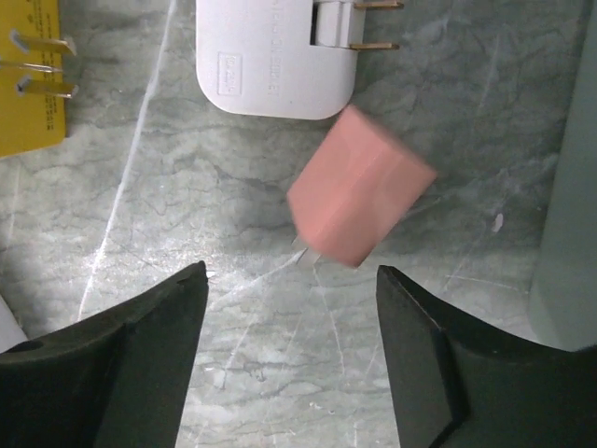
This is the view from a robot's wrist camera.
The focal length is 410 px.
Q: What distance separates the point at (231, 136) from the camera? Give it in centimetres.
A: 16.5 cm from the camera.
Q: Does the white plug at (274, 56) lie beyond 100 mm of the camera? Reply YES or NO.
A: YES.
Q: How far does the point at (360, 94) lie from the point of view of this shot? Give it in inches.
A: The point at (360, 94) sits about 6.2 in away.
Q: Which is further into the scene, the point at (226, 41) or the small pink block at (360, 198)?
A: It's the point at (226, 41).
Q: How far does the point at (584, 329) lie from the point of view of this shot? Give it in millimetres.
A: About 137 mm from the camera.
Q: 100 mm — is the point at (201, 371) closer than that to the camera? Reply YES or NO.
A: NO.
